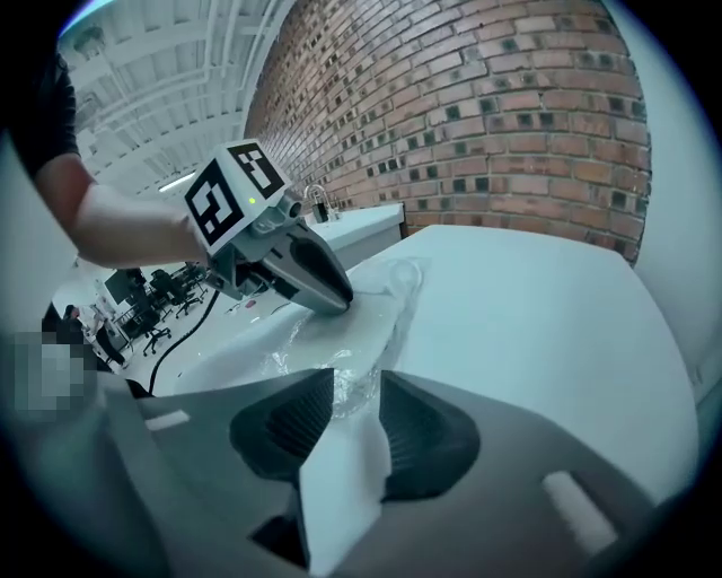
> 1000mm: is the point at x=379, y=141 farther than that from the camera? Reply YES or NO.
NO.
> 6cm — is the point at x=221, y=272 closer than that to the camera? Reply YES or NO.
NO.
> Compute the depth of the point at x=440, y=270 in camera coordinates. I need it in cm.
The camera is 29.3cm from the point at x=440, y=270.
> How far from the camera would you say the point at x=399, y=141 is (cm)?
About 53.5cm.
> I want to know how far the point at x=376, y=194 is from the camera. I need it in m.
0.770m from the camera.
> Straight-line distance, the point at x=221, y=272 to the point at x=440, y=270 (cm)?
They're about 32.1cm apart.
